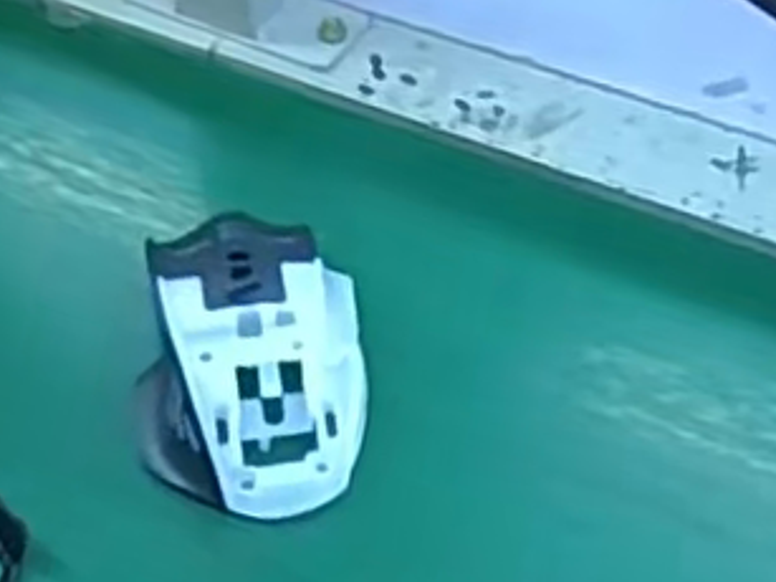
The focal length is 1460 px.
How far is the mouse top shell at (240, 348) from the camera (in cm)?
46.3
